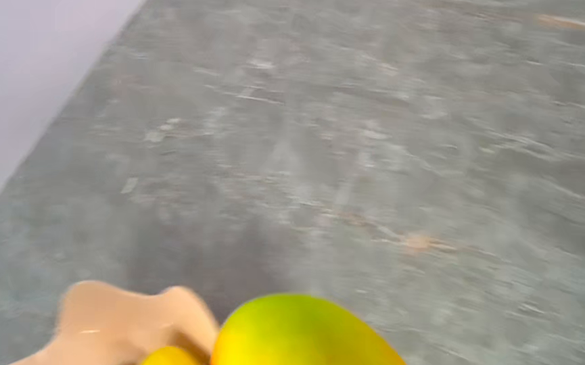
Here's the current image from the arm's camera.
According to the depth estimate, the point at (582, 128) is 26.6 cm from the camera.
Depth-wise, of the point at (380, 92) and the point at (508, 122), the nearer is the point at (508, 122).
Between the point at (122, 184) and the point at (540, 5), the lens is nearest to the point at (540, 5).
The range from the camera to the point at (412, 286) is 28.7 cm.
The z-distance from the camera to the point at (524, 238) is 26.4 cm.
